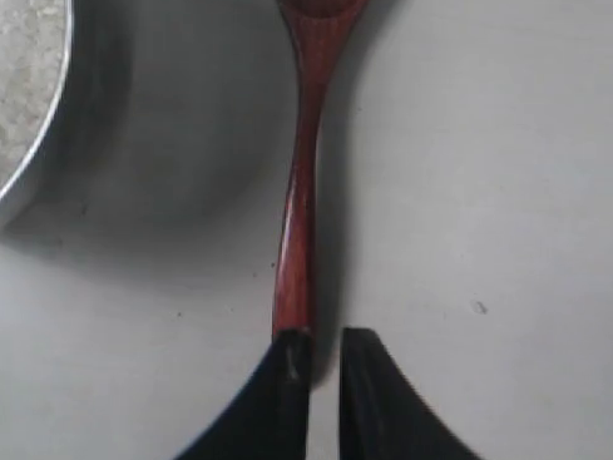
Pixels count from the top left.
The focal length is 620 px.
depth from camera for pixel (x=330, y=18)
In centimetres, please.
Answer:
21.3 centimetres
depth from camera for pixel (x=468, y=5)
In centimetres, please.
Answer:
21.9 centimetres
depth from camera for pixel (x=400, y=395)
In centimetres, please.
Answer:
9.1 centimetres
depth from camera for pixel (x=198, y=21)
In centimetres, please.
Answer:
23.0 centimetres
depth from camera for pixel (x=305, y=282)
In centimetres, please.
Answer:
21.1 centimetres
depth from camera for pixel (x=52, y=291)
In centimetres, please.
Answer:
23.3 centimetres
